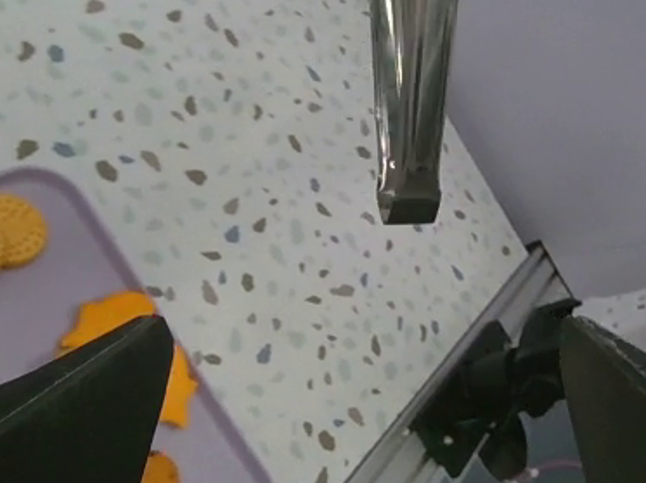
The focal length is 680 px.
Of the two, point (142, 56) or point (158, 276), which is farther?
point (142, 56)

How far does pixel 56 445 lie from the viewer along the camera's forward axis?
103mm

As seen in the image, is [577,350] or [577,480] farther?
[577,480]

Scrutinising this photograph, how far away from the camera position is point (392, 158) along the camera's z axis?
0.294 metres

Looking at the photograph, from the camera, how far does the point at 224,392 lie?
51.7 cm

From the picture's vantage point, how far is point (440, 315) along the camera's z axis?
0.719 meters

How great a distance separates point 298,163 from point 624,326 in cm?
33.1

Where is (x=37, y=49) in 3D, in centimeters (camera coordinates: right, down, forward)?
(-21.0, -14.3, 51.8)

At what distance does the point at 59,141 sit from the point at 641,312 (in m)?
0.465

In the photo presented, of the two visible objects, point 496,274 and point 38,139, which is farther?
point 496,274

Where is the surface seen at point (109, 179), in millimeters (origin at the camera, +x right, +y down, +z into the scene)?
(-156, -47, 518)

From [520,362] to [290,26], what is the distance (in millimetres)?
423

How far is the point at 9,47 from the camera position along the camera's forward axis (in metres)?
0.503

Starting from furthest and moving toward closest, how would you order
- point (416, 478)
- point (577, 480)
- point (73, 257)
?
1. point (577, 480)
2. point (416, 478)
3. point (73, 257)

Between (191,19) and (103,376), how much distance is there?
56.9 centimetres

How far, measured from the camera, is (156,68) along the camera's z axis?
58.5 centimetres

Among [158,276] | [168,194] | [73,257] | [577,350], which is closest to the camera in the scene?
[577,350]

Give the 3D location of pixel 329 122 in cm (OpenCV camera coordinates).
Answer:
(0.8, -12.7, 71.4)

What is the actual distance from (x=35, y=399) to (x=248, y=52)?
60.8cm

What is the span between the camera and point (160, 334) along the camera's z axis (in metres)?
0.146

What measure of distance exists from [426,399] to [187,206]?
290 millimetres

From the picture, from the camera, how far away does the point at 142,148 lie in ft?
1.799

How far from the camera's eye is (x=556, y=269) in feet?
3.006
